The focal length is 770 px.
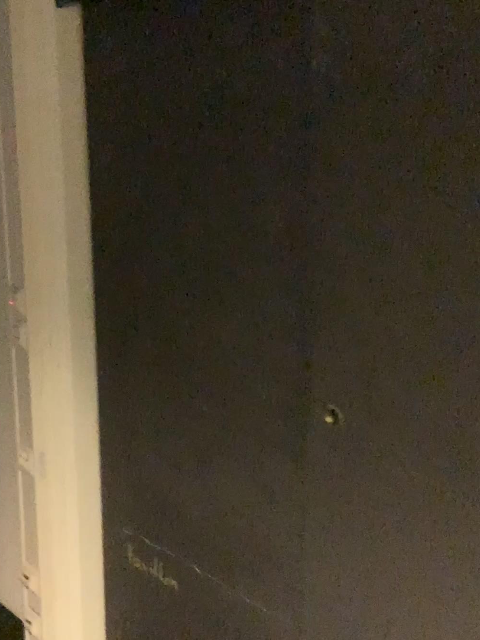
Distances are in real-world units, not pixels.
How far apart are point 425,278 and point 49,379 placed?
1297 millimetres

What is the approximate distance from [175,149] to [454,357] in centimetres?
91

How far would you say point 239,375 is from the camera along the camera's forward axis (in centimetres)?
183

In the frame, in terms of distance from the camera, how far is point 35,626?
2.41 m

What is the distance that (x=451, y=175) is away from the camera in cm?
133

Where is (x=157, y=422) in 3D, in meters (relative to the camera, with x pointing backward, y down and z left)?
(-2.10, 0.28, 0.23)

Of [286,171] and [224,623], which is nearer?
[286,171]

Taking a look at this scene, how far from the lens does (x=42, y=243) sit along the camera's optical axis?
2.23m

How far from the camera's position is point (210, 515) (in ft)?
6.50

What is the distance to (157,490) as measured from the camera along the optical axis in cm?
215

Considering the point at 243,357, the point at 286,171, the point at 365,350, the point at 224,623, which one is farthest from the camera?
the point at 224,623

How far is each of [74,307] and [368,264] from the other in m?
1.05

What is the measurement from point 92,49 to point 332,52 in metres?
0.90

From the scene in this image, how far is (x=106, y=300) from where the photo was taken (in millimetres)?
2218

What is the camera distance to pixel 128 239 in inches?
82.7

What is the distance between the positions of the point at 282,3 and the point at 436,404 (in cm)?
86

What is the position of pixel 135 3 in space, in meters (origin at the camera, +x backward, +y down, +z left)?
(-1.95, -0.81, 0.27)

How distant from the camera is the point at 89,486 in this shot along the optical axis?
2.34 meters

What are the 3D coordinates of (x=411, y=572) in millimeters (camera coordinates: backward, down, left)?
(-1487, 482, -326)

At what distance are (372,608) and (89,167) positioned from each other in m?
1.39

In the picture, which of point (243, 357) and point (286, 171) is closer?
point (286, 171)

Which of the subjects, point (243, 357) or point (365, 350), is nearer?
point (365, 350)

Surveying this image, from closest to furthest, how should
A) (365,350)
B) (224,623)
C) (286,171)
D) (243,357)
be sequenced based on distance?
(365,350) → (286,171) → (243,357) → (224,623)
